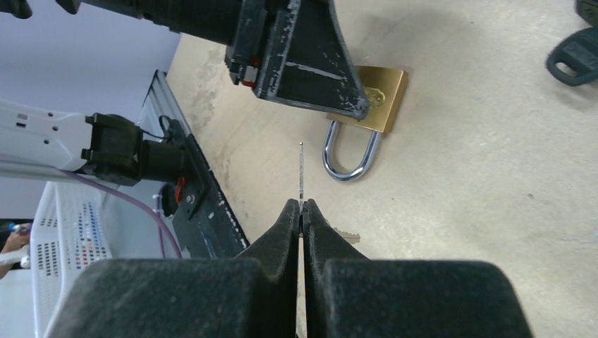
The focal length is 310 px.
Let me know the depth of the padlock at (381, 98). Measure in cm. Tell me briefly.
The padlock at (381, 98) appears at a camera distance of 24.5 cm.
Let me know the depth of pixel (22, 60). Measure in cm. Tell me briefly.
Pixel (22, 60) appears at a camera distance of 54.5 cm.
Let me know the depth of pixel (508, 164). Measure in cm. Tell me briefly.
Pixel (508, 164) appears at a camera distance of 18.8 cm.
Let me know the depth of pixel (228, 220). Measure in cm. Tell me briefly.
Pixel (228, 220) appears at a camera distance of 39.9 cm.
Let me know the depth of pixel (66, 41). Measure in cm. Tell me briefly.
Pixel (66, 41) appears at a camera distance of 55.9 cm.
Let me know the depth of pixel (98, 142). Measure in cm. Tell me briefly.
Pixel (98, 142) appears at a camera distance of 39.3 cm.
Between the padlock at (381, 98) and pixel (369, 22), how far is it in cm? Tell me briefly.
The straight-line distance between pixel (369, 22) and the padlock at (381, 98) is 8.5 cm.
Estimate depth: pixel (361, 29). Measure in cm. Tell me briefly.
From the lens, pixel (361, 29) is about 28.5 cm away.
